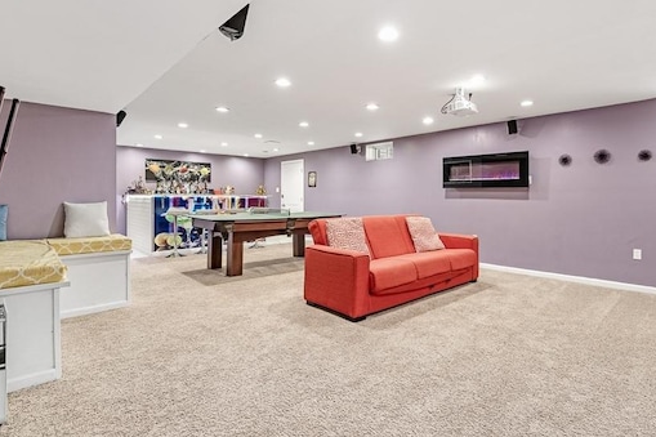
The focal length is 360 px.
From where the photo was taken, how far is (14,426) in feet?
6.23

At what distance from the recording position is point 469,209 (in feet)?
19.2

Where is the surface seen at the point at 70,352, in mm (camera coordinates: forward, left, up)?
(2735, 1775, -922)

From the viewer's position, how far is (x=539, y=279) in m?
4.74

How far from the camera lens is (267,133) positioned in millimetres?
6929

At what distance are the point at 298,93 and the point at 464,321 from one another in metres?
3.04

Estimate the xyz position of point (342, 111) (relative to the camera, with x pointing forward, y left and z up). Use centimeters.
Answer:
(505, -22, 153)

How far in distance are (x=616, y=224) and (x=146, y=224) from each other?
7.65 m

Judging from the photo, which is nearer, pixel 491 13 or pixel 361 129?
pixel 491 13

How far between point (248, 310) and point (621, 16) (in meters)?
3.77

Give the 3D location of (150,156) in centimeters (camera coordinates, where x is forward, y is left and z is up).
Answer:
(939, 441, 158)

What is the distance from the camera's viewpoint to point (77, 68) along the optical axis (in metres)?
2.92

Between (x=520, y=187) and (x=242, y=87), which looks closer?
(x=242, y=87)

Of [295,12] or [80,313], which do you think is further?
[80,313]

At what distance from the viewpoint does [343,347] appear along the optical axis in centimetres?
267

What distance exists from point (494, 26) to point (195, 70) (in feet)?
8.84

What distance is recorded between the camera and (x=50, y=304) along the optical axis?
7.75 ft

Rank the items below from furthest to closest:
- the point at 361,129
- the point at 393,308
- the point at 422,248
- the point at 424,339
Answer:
the point at 361,129 > the point at 422,248 > the point at 393,308 > the point at 424,339

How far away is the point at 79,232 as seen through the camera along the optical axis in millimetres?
3976

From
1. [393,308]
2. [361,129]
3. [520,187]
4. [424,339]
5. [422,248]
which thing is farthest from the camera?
[361,129]

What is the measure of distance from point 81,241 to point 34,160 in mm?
1185

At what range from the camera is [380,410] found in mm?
1894

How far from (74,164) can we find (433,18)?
4.01m
